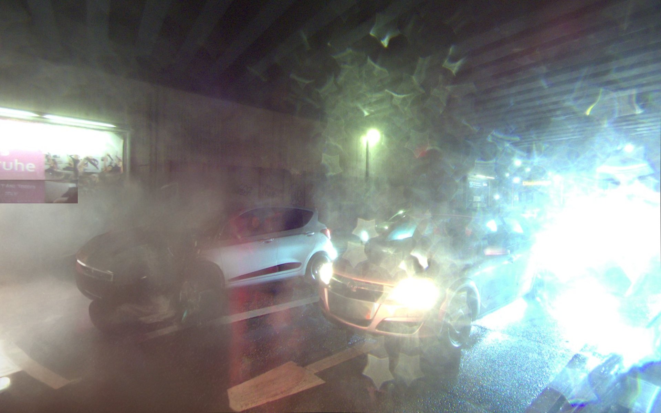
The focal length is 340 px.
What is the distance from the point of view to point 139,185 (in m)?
9.97

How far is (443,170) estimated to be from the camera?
70.7 ft

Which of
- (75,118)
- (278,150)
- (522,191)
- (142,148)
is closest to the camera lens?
(75,118)

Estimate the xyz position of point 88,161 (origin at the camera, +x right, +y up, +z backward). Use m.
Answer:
(-6.28, 1.03, -9.03)

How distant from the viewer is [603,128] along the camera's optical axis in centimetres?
1716

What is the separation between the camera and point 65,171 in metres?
8.72

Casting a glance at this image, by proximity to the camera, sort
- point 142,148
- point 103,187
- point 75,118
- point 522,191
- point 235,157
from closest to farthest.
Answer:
point 75,118
point 103,187
point 142,148
point 235,157
point 522,191

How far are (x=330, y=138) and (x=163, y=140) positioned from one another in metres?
6.95

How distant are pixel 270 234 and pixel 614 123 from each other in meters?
18.1

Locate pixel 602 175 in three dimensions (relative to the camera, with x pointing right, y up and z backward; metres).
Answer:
(59.22, 5.50, -73.08)

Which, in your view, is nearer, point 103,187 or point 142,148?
point 103,187

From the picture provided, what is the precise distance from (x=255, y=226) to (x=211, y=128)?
660 cm

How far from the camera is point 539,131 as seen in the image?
18.3m

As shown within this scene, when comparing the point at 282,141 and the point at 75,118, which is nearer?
the point at 75,118

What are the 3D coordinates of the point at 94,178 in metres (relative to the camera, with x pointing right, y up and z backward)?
(-6.19, 0.63, -9.12)

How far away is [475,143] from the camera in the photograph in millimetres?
22536

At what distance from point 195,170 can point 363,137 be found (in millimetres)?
8361

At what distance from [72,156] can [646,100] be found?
18764mm

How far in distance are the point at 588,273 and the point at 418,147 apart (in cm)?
1294

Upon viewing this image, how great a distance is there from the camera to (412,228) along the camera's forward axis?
532 cm

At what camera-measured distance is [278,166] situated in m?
13.2

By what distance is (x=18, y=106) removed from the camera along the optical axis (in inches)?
322

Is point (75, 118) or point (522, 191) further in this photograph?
point (522, 191)
